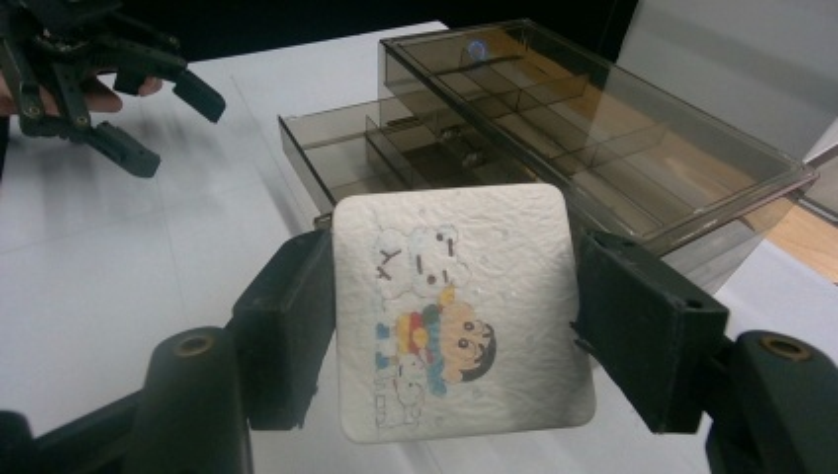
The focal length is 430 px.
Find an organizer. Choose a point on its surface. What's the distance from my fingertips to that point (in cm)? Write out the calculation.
Where the fingertips would meet: at (452, 261), depth ≈ 11.2 cm
Organizer: at (504, 107), depth ≈ 27.7 cm
Forward = object depth − fingertip depth = 27.7 − 11.2 = 16.5 cm
Right of the fingertips ≈ 4.7 cm
Down from the fingertips ≈ -9.0 cm
Total distance = √(forward² + right² + down²) = √(16.5² + 4.7² + (-9.0)²) = 19.4 cm
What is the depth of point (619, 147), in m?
0.243
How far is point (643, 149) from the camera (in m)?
0.240
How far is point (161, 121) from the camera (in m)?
0.399
